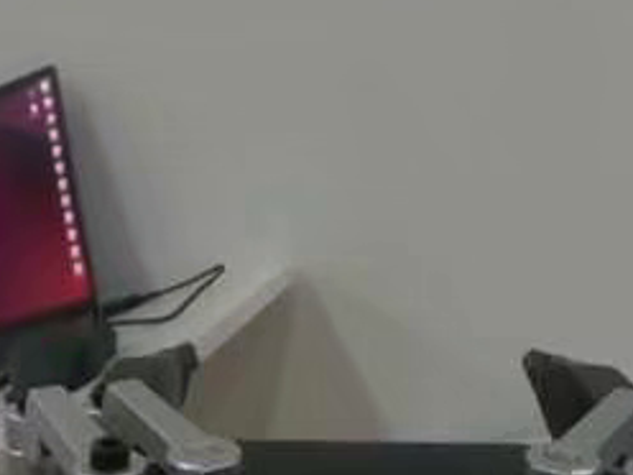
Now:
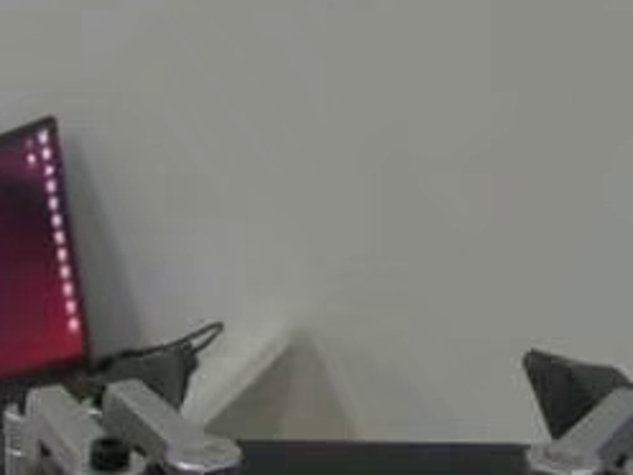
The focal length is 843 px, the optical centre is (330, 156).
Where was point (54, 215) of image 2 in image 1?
[57, 163]
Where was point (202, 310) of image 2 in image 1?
[203, 250]
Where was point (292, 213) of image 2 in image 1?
[290, 155]
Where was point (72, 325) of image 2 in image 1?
[77, 269]
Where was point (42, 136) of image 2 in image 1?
[43, 85]
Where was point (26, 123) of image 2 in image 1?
[27, 73]
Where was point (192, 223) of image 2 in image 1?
[192, 168]
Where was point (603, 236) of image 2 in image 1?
[596, 171]
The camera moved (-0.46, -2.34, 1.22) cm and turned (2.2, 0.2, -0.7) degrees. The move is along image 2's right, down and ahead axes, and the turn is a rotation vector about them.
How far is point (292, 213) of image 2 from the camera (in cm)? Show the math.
Match in image 1: (290, 155)
Lens distortion: small
Without the rotation = (290, 155) rotated by (-2.2, -0.2, 0.7) degrees = (287, 187)
Parallax in y = 187 - 213 = -26 px
Pixels from centre = 187 - 156 = 31 px
Depth = (focal length * move down - pixels from centre * move ahead) / parallax = (843 * (-2.34) - 31 * 1.22) / (-26) = (-1972.62 - 37.82) / (-26) = -2010.44 / (-26) = 77.3 cm
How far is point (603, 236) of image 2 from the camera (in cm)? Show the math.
Match in image 1: (596, 171)
Lens distortion: small
Without the rotation = (596, 171) rotated by (-2.2, -0.2, 0.7) degrees = (593, 207)
Parallax in y = 207 - 236 = -29 px
Pixels from centre = 207 - 156 = 51 px
Depth = (focal length * move down - pixels from centre * move ahead) / parallax = (843 * (-2.34) - 51 * 1.22) / (-29) = (-1972.62 - 62.22) / (-29) = -2034.84 / (-29) = 70.2 cm
